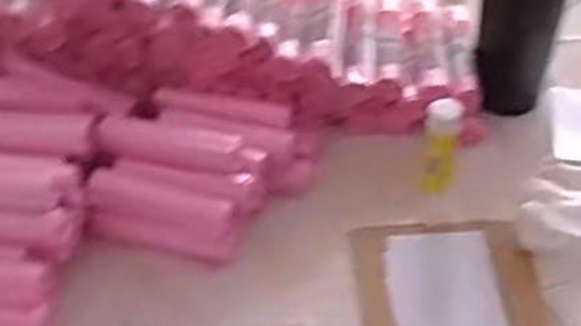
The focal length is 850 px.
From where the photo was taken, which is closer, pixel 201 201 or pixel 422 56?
pixel 201 201

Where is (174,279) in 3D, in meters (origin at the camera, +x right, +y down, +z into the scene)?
(-0.090, 0.090, 0.662)

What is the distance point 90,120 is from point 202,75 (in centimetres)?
10.3

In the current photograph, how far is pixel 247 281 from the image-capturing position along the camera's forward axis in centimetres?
65.7

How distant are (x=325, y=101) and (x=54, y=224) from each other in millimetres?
246

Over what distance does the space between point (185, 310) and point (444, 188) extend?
0.236 metres

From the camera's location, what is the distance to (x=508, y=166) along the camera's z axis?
2.389ft

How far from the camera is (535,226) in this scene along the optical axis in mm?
667

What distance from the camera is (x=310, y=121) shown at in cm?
73.3

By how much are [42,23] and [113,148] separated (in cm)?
12.0

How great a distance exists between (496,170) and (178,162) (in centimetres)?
26.8

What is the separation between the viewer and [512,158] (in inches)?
28.94

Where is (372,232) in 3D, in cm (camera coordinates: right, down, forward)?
(6.5, 5.6, 68.3)

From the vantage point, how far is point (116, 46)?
72.4 centimetres

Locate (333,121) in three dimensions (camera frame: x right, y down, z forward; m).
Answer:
(0.038, -0.037, 0.760)

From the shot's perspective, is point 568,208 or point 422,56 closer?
point 568,208

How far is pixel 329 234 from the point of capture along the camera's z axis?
0.681 meters

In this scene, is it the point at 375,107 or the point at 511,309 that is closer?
the point at 511,309

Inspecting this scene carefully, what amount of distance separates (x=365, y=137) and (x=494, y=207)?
131mm

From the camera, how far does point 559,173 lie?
2.336 ft

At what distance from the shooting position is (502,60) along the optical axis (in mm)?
738
